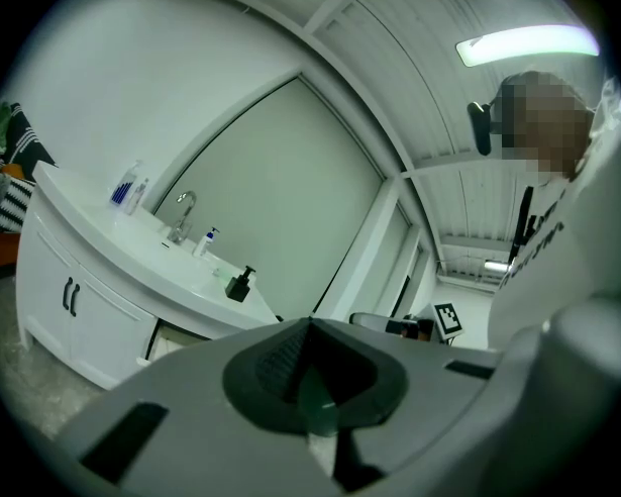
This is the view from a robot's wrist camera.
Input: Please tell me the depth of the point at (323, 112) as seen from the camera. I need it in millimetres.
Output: 1182mm
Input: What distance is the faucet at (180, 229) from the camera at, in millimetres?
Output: 608mm
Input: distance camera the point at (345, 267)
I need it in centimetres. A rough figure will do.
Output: 150cm
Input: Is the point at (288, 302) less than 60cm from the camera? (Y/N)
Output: N
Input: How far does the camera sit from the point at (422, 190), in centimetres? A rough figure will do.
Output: 168cm
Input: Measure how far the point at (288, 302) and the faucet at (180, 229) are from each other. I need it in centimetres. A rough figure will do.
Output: 97cm
